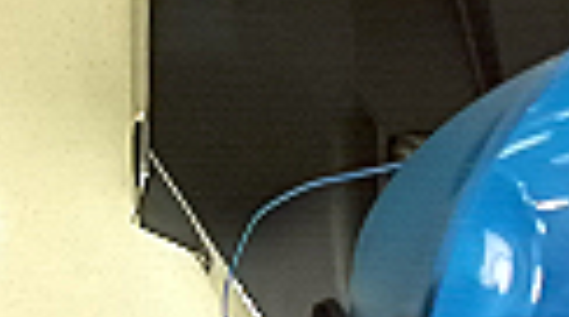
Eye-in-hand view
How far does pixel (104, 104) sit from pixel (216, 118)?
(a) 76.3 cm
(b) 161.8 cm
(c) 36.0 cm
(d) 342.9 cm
c
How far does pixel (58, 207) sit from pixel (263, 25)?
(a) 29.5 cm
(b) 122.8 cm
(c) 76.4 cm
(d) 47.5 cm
d
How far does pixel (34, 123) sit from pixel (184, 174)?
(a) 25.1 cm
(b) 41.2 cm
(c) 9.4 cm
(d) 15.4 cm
b
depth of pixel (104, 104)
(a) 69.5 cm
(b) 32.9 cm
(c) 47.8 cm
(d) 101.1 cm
a
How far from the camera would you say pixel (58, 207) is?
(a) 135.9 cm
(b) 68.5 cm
b
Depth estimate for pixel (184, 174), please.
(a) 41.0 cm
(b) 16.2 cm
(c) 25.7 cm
a
